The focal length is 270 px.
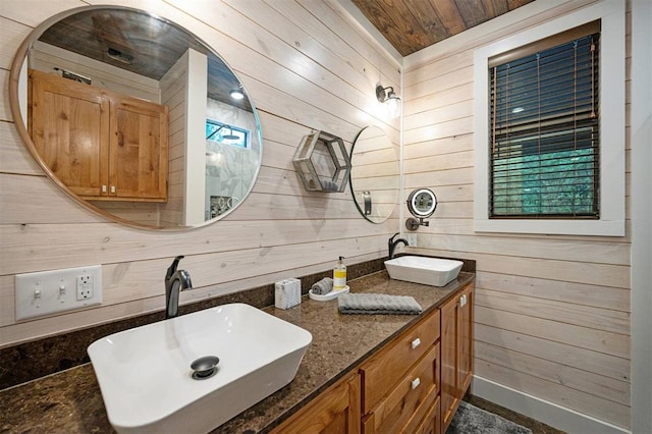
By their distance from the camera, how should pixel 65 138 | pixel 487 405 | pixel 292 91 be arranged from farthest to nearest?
pixel 487 405 > pixel 292 91 > pixel 65 138

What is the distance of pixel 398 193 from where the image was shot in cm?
227

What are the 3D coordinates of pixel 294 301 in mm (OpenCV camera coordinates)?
(-143, 386, 1252)

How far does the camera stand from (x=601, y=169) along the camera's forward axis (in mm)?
1509

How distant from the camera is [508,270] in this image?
5.98ft

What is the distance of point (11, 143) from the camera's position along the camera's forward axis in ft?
2.28

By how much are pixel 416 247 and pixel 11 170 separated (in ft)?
7.24

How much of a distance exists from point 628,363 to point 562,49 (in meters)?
1.84

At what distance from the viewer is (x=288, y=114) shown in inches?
53.7

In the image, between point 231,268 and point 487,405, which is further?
point 487,405

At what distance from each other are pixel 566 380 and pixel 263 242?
6.49 feet

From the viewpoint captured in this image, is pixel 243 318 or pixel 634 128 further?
pixel 634 128

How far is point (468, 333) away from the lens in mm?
1827

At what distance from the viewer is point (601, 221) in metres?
1.50

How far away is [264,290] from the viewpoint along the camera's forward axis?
1226 millimetres

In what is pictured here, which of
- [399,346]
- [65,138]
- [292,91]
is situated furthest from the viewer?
[292,91]

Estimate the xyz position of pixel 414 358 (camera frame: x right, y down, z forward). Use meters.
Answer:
(0.37, 0.59, 1.15)

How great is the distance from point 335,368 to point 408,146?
195cm

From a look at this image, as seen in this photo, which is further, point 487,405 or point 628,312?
point 487,405

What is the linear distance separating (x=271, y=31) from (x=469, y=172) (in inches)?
61.3

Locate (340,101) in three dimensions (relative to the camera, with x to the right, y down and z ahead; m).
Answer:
(0.09, -0.72, 1.70)

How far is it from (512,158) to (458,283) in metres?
0.94

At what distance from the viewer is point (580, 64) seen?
1.62 metres
